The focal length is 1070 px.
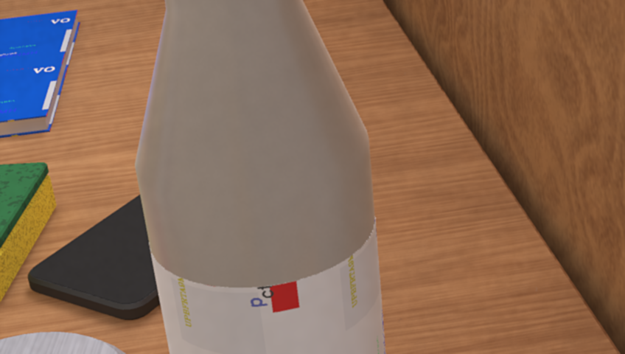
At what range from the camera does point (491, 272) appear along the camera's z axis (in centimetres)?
46.5

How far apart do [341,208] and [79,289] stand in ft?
0.785

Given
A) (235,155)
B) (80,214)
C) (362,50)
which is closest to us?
(235,155)

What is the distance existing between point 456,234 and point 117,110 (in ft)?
0.862

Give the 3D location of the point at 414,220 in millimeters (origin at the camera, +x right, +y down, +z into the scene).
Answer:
(49, 21, 511)

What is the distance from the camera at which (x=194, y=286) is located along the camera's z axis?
0.264 meters

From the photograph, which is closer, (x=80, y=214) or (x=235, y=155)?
(x=235, y=155)

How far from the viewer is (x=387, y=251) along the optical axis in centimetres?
48.8

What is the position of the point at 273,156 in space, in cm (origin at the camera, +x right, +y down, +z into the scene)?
(-0.9, -0.5, 24.7)

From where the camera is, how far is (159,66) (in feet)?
0.840

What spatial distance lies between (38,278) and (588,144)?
9.68 inches

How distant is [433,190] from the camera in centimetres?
53.6

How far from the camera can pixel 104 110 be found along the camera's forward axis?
67.1 cm

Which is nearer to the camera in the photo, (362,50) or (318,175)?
(318,175)

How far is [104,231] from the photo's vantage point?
0.513m

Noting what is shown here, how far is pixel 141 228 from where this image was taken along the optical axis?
0.512 meters

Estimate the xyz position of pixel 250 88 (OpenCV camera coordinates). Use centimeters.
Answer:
(-1.4, -2.0, 24.5)

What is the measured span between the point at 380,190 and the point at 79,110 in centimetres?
22.9

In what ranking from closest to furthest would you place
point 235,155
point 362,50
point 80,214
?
point 235,155 → point 80,214 → point 362,50

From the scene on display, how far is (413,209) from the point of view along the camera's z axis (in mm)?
521

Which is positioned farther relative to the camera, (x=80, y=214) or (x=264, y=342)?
(x=80, y=214)

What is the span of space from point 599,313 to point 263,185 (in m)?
0.250

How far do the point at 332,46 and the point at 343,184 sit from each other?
48.5cm
